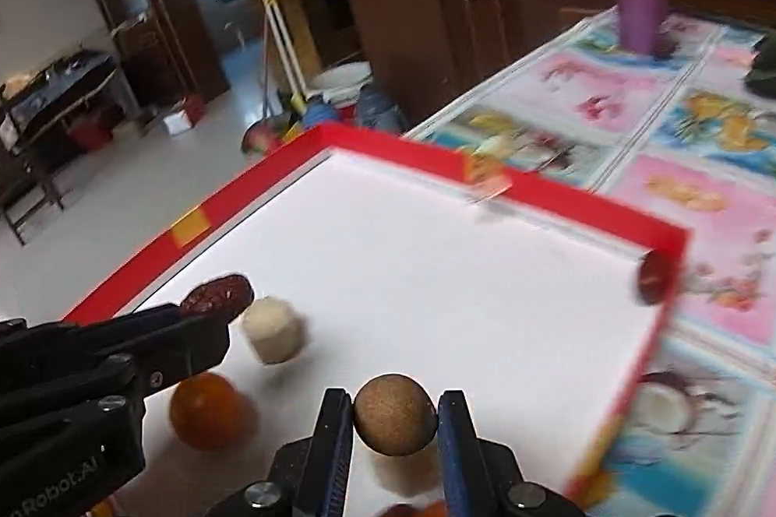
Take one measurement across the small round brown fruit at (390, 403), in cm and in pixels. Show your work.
True span ≈ 2.1 cm
Edges: (381, 375), (407, 454)
Span in the image = √((407 - 381)² + (454 - 375)²) = 83 px
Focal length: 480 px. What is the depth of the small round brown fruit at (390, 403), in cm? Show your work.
Depth = focal length · true span / span in the image = 480 · 2.1 / 83 = 12.1 cm
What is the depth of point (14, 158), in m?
2.396
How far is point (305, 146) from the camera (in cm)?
33.3
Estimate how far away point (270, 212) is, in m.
0.315
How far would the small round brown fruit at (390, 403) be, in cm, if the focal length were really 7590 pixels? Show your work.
Depth = focal length · true span / span in the image = 7590 · 2.1 / 83 = 192.0 cm
